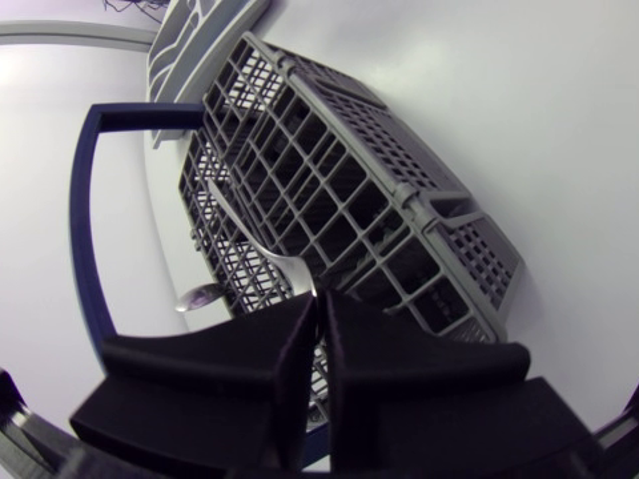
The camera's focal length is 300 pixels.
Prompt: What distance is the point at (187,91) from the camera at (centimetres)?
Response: I'd say 39.2 centimetres.

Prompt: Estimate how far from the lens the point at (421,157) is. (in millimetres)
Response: Looks like 176 millimetres.

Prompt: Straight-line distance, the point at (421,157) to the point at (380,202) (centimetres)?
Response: Best guess: 7.4 centimetres.

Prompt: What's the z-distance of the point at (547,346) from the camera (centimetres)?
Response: 16.1 centimetres from the camera.

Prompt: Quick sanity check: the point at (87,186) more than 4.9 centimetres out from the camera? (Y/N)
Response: Y

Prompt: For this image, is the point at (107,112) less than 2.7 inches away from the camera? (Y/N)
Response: N

